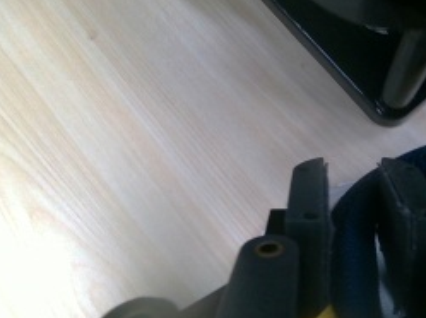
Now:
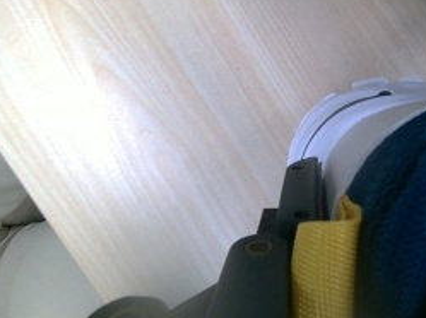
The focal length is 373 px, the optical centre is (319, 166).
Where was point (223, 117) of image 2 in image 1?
[158, 238]
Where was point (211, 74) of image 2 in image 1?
[144, 200]
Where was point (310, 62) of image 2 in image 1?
[236, 175]
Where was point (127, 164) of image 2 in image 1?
[58, 304]
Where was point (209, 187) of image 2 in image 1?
hidden
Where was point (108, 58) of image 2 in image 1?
[44, 199]
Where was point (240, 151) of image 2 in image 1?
[176, 270]
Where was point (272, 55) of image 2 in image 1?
[201, 174]
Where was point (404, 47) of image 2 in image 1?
[318, 150]
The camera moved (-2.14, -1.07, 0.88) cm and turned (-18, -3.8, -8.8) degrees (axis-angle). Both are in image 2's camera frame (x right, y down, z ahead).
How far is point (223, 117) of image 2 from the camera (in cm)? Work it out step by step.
In image 1: (158, 238)
Lens distortion: small
Without the rotation = (158, 238) rotated by (18, 3.8, 8.8) degrees = (187, 97)
Parallax in x = 187 - 223 = -36 px
Pixels from centre = 187 - 319 = -132 px
Depth = (focal length * move right - pixels from centre * move ahead) / parallax = (373 * (-2.14) - (-132) * 0.88) / (-36) = (-798.22 - (-116.16)) / (-36) = -682.06 / (-36) = 18.9 cm
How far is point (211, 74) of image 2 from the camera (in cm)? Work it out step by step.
In image 1: (144, 200)
Lens distortion: small
Without the rotation = (144, 200) rotated by (18, 3.8, 8.8) degrees = (174, 57)
Parallax in x = 174 - 211 = -37 px
Pixels from centre = 174 - 319 = -145 px
Depth = (focal length * move right - pixels from centre * move ahead) / parallax = (373 * (-2.14) - (-145) * 0.88) / (-37) = (-798.22 - (-127.6)) / (-37) = -670.62 / (-37) = 18.1 cm
